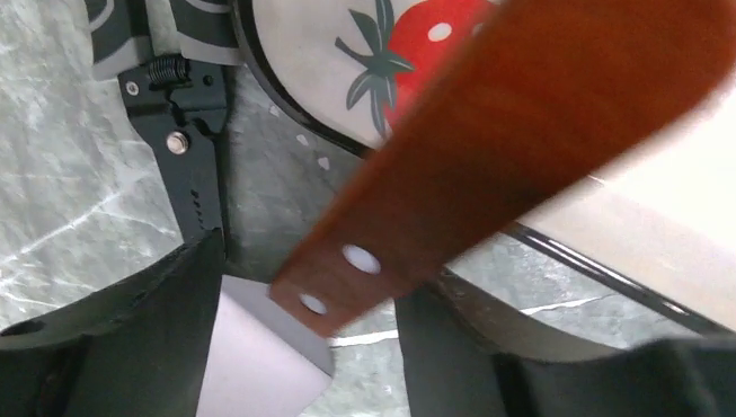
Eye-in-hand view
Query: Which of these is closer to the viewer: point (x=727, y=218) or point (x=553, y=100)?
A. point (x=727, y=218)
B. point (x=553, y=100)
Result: B.
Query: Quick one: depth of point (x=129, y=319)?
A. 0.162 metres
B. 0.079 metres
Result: B.
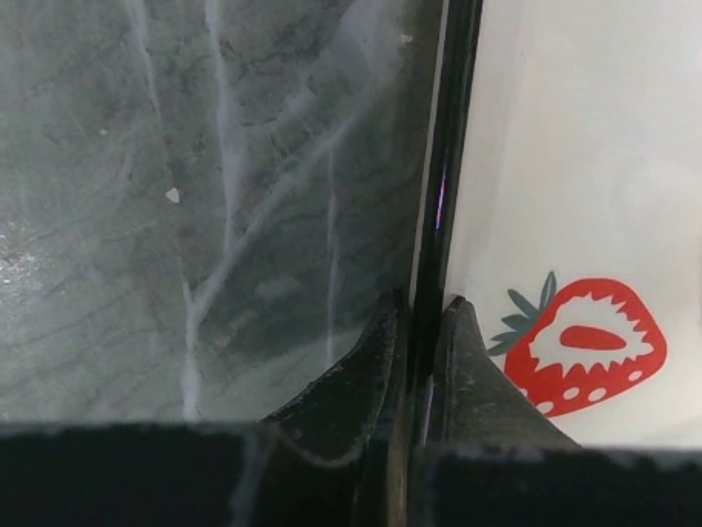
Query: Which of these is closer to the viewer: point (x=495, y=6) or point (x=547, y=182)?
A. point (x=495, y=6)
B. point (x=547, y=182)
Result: A.
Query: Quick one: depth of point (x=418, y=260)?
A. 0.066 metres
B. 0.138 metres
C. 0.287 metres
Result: B.
